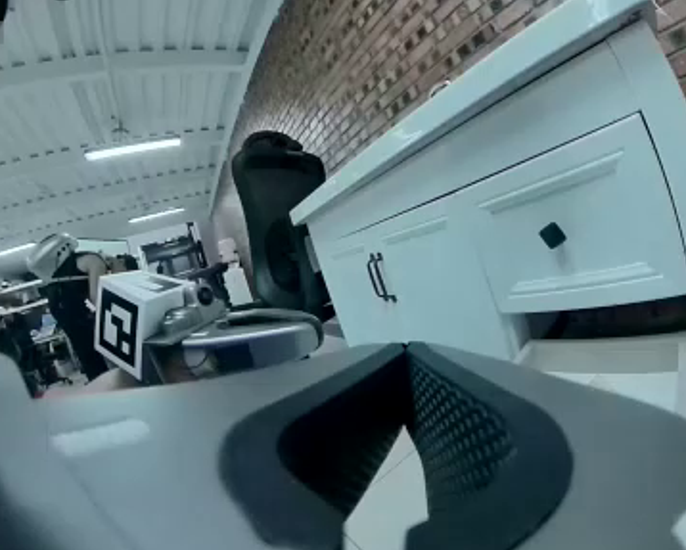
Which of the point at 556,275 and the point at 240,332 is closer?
the point at 240,332

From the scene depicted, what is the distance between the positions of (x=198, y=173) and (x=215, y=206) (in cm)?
63.4

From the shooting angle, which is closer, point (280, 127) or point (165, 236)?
point (280, 127)

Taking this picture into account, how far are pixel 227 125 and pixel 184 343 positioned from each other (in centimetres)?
412.1

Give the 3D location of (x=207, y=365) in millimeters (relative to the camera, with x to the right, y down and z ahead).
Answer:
(-103, 70, 223)

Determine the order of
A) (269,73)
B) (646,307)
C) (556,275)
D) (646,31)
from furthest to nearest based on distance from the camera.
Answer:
(269,73) → (646,307) → (556,275) → (646,31)

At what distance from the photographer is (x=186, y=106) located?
3.209 metres

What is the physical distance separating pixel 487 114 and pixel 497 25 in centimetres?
60.9

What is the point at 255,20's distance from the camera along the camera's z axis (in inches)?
81.13

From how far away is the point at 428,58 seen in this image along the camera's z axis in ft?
2.703

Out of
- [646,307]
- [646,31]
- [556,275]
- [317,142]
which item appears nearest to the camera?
[646,31]

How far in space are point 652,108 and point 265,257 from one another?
3.704 feet

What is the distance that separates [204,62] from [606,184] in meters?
3.391

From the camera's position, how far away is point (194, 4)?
5.688 ft

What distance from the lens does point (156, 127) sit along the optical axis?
3484mm

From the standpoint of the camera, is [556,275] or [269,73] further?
[269,73]

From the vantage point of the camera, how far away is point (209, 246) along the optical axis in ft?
16.288

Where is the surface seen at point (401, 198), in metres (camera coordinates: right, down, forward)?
(0.114, -0.150, 0.552)

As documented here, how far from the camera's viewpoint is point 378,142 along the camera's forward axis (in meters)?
0.497

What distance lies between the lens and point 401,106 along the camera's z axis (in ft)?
3.366

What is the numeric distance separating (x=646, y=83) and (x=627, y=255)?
0.204m

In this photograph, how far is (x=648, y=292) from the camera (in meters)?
0.235

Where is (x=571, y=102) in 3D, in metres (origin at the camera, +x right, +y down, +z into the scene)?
(0.265, -0.192, 0.230)
